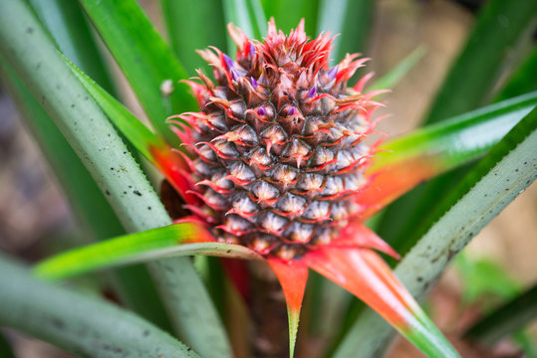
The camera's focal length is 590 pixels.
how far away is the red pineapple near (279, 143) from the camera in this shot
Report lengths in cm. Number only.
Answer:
27.9
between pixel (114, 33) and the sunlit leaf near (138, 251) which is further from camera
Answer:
pixel (114, 33)
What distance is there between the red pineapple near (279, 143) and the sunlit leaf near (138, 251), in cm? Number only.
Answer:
9.4
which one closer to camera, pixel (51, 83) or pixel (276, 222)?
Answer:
pixel (51, 83)
